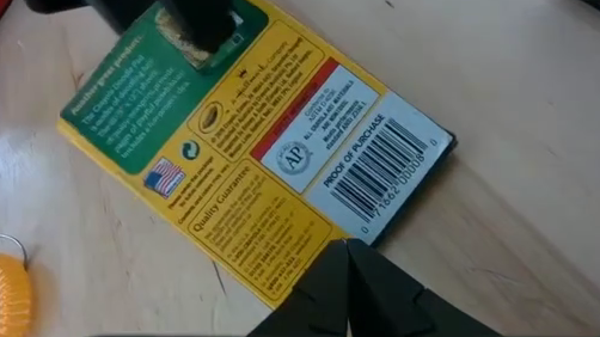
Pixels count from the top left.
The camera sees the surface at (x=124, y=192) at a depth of 14.8 cm.
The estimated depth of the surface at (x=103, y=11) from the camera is 13.2 cm.
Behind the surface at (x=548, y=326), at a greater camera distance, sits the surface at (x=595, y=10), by 3.0 cm.
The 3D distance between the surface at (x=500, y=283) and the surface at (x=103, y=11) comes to 14.6 cm.
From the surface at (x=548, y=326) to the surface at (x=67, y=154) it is 18.4 cm.
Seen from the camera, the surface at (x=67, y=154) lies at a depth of 17.0 cm.
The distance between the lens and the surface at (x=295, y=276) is 10.1 cm.
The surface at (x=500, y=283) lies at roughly 9.2 cm from the camera.
